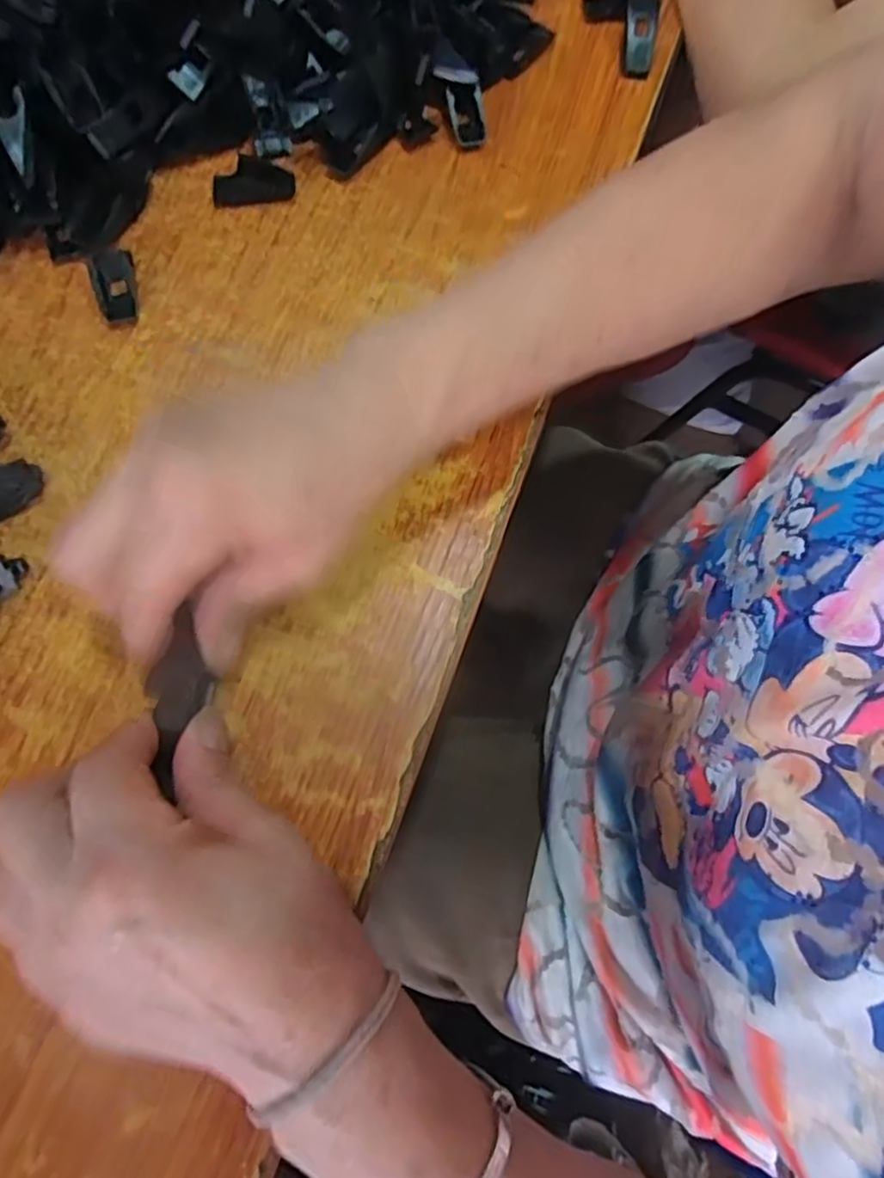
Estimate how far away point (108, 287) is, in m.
0.327
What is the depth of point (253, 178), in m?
0.336
